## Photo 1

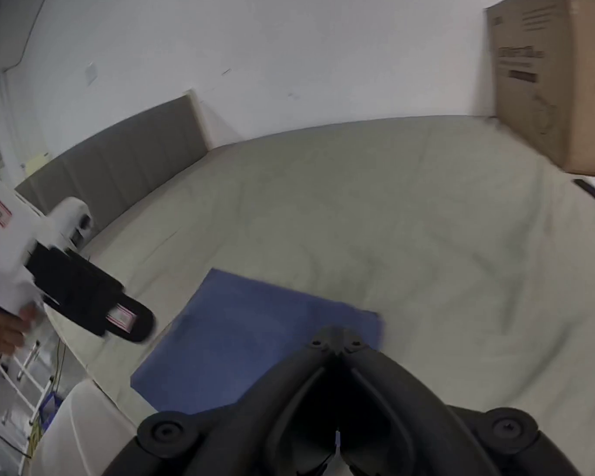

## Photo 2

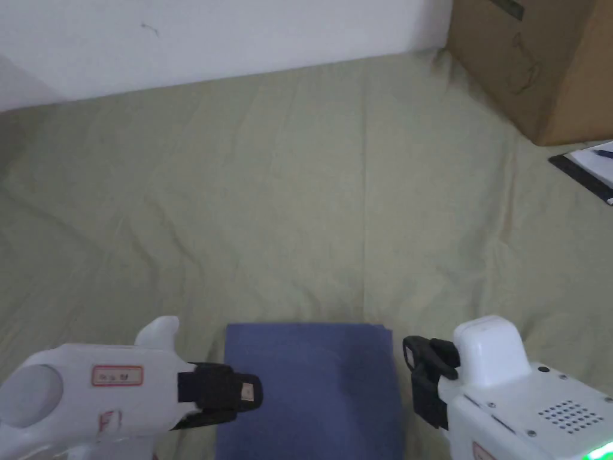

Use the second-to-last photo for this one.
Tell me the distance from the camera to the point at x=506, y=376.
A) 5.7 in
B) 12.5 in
A
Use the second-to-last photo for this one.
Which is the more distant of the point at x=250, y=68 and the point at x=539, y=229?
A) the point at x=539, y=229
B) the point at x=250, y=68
B
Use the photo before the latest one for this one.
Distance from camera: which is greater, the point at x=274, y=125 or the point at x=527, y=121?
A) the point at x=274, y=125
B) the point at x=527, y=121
A
